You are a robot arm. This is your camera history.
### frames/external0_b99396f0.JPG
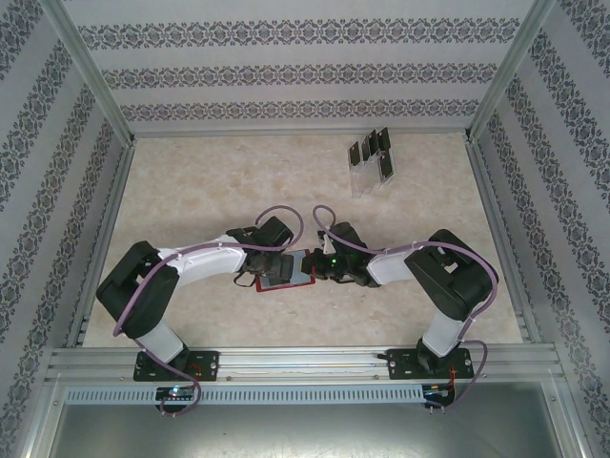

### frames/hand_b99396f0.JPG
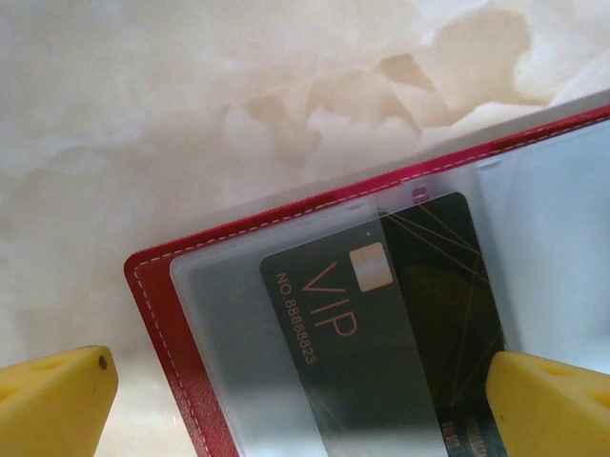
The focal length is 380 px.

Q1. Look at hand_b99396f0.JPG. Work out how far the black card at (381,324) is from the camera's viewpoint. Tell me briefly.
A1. Roughly 96 millimeters.

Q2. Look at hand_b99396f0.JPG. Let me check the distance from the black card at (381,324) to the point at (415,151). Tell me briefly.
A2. Looks like 46 millimeters.

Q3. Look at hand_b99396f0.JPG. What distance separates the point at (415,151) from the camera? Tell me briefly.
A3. 100 millimeters or so.

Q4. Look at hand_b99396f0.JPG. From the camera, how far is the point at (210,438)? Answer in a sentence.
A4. The point at (210,438) sits about 106 millimeters away.

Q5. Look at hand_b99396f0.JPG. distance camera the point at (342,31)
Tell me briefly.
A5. Approximately 95 millimeters.

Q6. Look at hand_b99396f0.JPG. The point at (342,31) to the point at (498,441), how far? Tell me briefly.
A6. 116 millimeters

